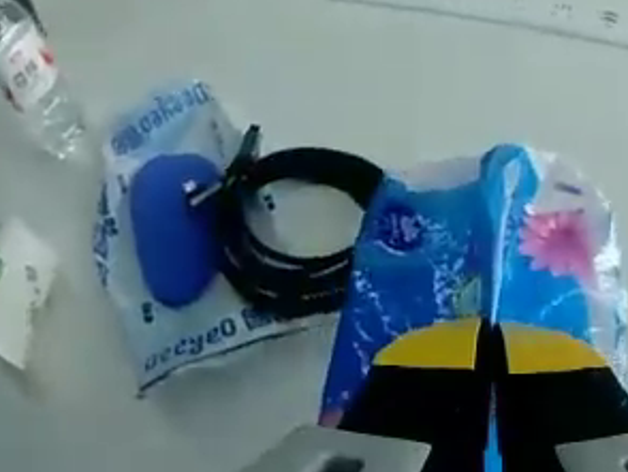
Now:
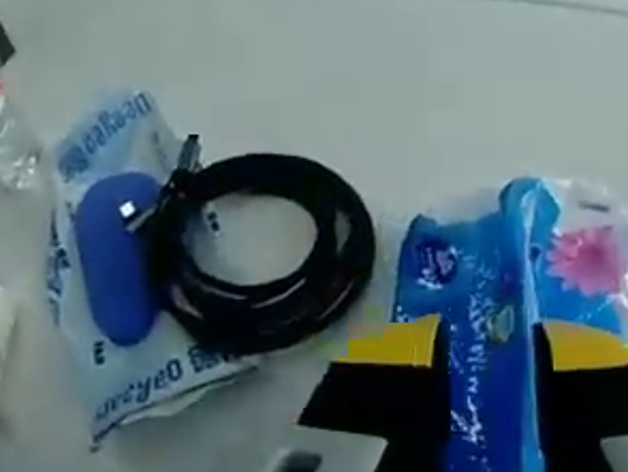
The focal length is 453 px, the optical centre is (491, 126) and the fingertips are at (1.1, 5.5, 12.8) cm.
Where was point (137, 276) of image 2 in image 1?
[192, 246]
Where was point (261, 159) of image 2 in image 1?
[316, 152]
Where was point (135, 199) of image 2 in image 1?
[197, 178]
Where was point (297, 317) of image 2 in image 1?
[344, 287]
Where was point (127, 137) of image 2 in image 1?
[184, 122]
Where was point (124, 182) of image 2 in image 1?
[181, 162]
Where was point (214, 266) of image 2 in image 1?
[271, 240]
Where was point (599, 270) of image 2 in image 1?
[569, 251]
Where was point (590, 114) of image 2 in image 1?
[603, 137]
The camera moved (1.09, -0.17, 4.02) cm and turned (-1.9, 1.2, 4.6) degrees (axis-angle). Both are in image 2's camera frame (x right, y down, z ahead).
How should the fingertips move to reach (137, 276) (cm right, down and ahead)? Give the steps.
In image 1: (192, 246)
Lens distortion: too large to triangulate
Depth ≈ 16.2 cm
Right of the camera ≈ -17.3 cm
Down from the camera ≈ 7.3 cm
Offset = (right, down, depth) - fingertips = (-17.3, 7.3, 16.2) - (1.1, 5.5, 12.8) = (-18.4, 1.8, 3.4) cm
Between the fingers? no
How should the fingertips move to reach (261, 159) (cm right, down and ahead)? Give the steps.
In image 1: (316, 152)
Lens distortion: too large to triangulate
Depth ≈ 20.8 cm
Right of the camera ≈ -11.6 cm
Down from the camera ≈ 1.6 cm
Offset = (right, down, depth) - fingertips = (-11.6, 1.6, 20.8) - (1.1, 5.5, 12.8) = (-12.7, -3.9, 8.0) cm
Between the fingers? no
